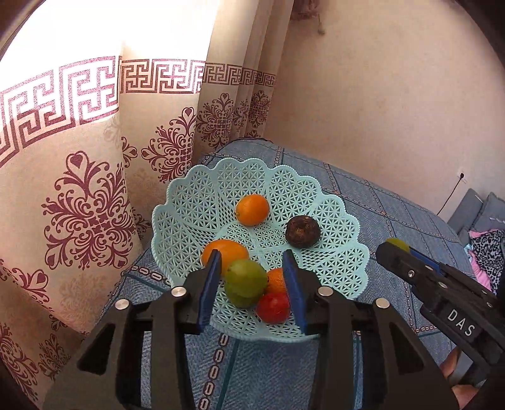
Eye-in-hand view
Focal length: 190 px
Toward the red tomato seen at <272, 309>, the dark brown round fruit seen at <302, 228> must move in the image in this vertical direction: down.
Along the image's vertical axis, the red tomato seen at <272, 309> is displaced from the pale blue lattice basket seen at <197, 214> in this direction: down.
Carrying the dark brown round fruit seen at <302, 228> to the pale blue lattice basket seen at <197, 214> means a horizontal move to the left in the frame.
Pushing the red tomato seen at <272, 309> to the dark brown round fruit seen at <302, 228> moves it, in depth from the camera, farther
toward the red tomato seen at <272, 309>, the camera-relative depth direction for the pale blue lattice basket seen at <197, 214>: closer
